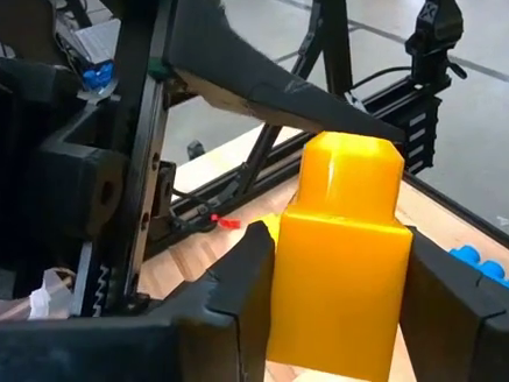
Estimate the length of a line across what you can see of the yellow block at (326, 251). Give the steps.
Physical size ≈ 3.0 cm
Endpoints: (279, 244), (406, 264)
Apparent size = sqrt((406 - 279)^2 + (264 - 244)^2) = 129 px
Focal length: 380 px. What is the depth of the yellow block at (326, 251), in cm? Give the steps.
Distance = focal length * physical size / apparent size = 380 * 3.0 / 129 = 8.8 cm
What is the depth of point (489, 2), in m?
3.24
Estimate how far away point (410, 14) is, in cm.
324.7
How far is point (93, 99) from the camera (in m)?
0.11
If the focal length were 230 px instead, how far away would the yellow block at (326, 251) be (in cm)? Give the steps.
Distance = focal length * physical size / apparent size = 230 * 3.0 / 129 = 5.3 cm
